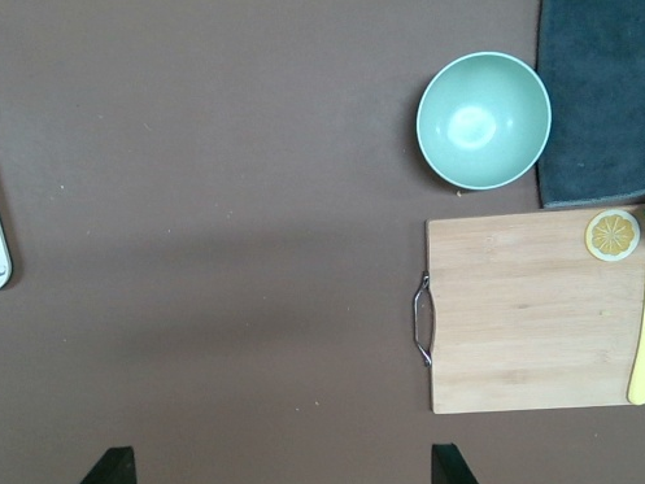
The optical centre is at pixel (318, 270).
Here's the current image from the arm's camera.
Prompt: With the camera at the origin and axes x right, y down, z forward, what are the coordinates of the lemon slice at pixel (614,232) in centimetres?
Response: (32.9, -4.2, 55.4)

